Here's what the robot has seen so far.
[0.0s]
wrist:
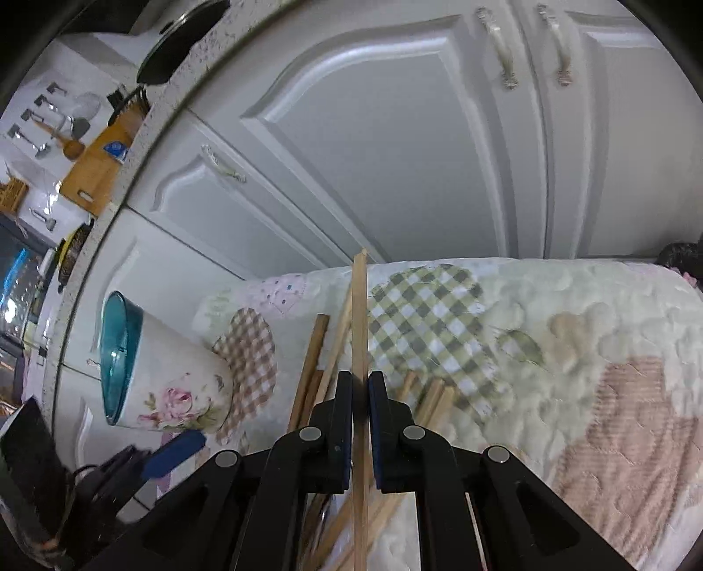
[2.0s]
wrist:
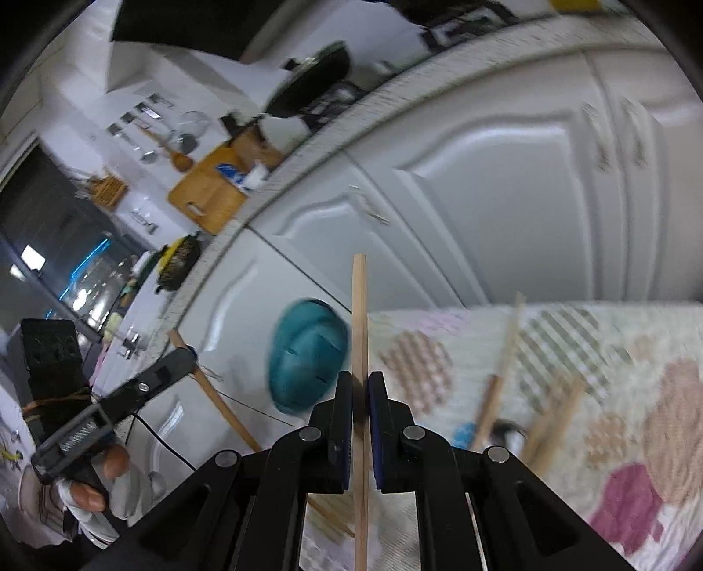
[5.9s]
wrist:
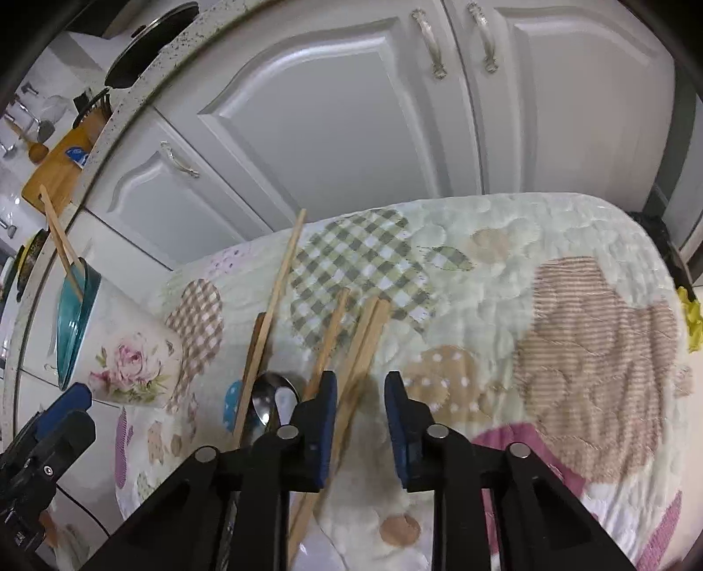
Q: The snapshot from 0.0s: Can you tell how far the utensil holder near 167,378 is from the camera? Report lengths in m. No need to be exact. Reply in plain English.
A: 0.18 m from the camera.
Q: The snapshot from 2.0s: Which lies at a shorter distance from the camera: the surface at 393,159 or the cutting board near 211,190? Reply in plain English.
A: The surface at 393,159 sits closer.
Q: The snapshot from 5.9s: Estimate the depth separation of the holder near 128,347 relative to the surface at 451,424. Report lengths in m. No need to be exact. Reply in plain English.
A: About 0.05 m further away.
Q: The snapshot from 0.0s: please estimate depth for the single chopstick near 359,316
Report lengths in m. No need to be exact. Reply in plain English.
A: It's roughly 0.13 m from the lens.
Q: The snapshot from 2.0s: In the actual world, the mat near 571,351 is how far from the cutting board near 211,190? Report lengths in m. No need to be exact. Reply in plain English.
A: roughly 1.17 m
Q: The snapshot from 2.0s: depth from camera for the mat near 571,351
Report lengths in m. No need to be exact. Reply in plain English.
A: The mat near 571,351 sits about 0.20 m away.
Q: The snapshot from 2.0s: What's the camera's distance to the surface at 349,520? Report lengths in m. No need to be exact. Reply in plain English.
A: Somewhere near 0.25 m.
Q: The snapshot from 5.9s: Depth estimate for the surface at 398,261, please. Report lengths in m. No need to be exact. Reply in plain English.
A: About 0.17 m.
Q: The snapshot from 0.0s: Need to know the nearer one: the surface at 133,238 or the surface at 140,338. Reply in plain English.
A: Should be the surface at 140,338.
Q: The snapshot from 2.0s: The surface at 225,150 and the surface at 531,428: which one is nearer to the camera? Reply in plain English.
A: The surface at 531,428 is the nearer one.
